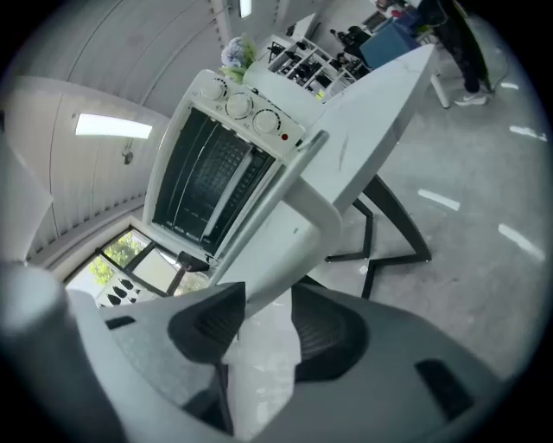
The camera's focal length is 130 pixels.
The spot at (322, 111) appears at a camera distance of 0.277m.
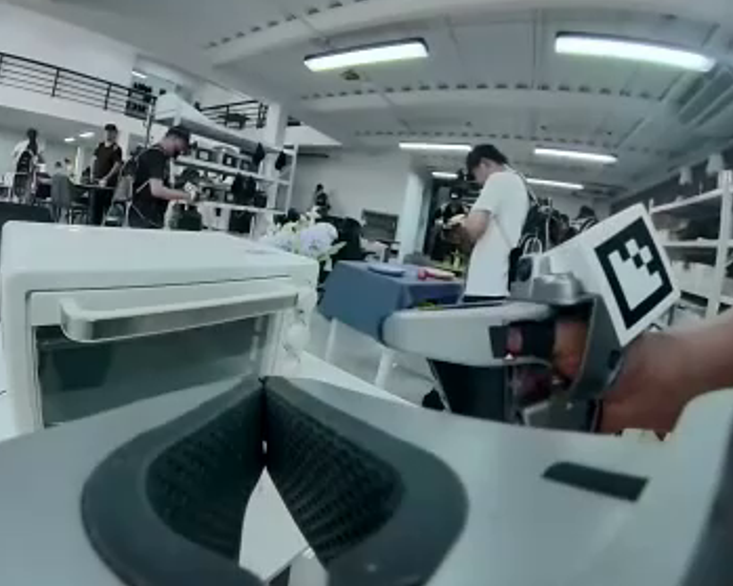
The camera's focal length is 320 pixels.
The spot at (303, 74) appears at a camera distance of 3.373m.
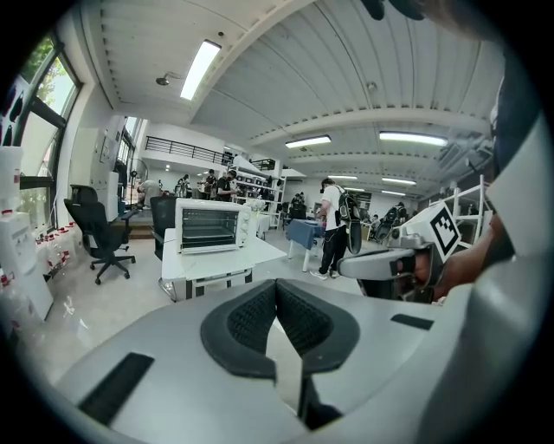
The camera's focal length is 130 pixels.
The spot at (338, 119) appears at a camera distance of 1.964m.
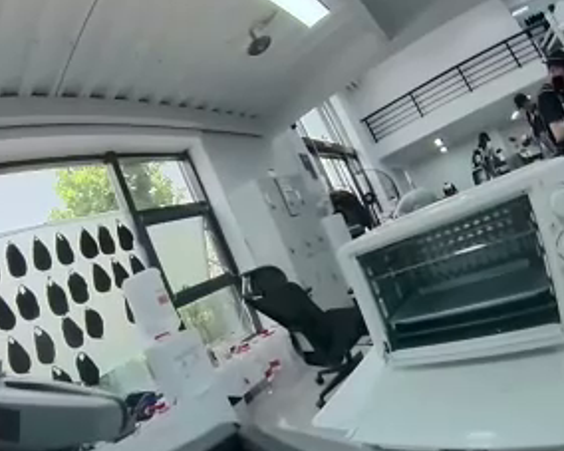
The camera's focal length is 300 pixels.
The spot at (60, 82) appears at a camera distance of 1.842m.
